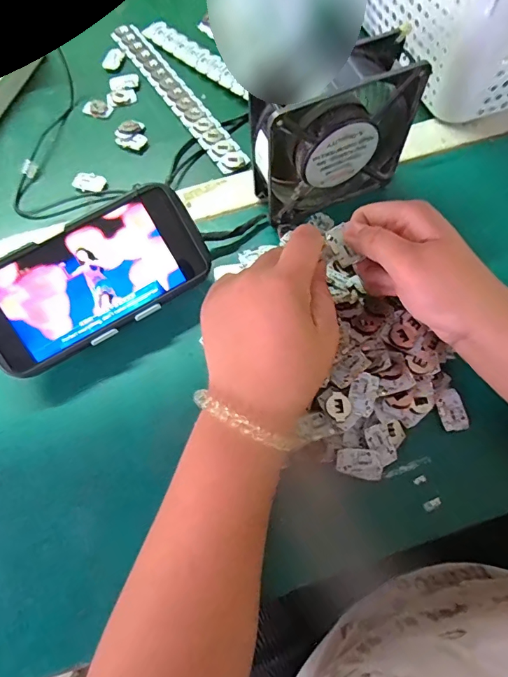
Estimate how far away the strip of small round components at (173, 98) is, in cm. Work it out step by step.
Edges: (121, 26), (240, 170)
True size: about 19.6 cm
Apparent size = sqrt((240 - 121)^2 + (170 - 26)^2) = 187 px
Focal length: about 430 px
Depth = focal length * true size / apparent size = 430 * 19.6 / 187 = 45.1 cm
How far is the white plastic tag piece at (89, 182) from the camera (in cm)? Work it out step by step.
Edges: (71, 182), (107, 184)
True size: about 3.4 cm
Apparent size = sqrt((107 - 71)^2 + (184 - 182)^2) = 36 px
Depth = focal length * true size / apparent size = 430 * 3.4 / 36 = 40.6 cm
